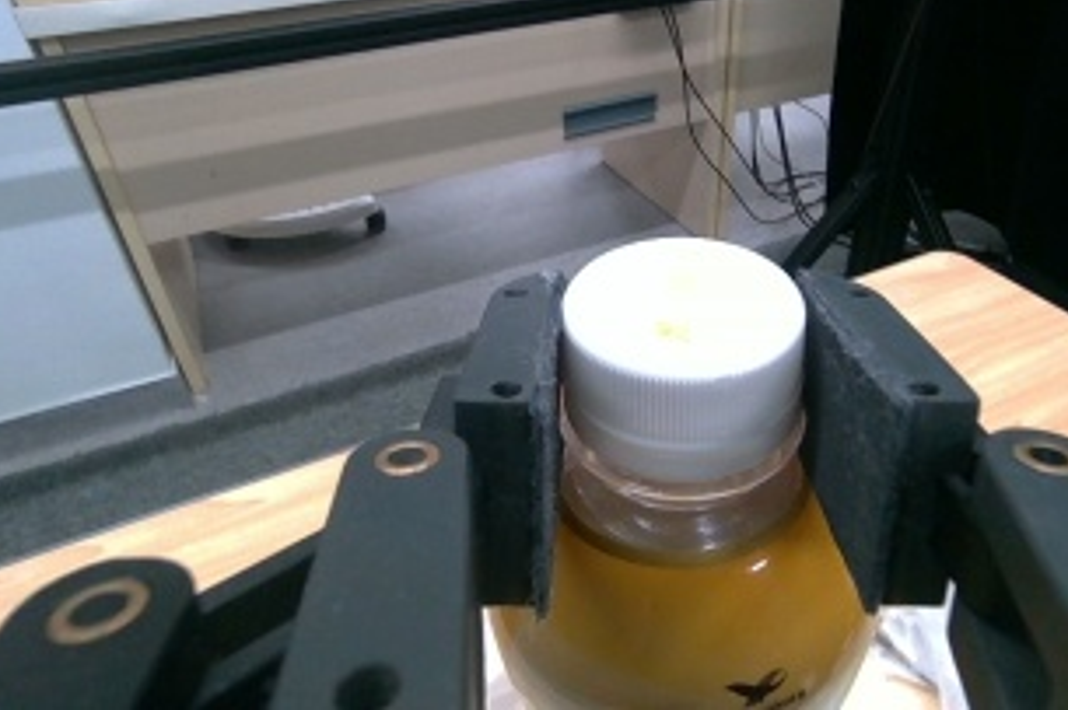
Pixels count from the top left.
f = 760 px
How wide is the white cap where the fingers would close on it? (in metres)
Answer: 0.027
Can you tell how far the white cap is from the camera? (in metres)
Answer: 0.092
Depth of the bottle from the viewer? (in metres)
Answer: 0.084
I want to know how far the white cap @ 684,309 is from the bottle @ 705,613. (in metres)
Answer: 0.035
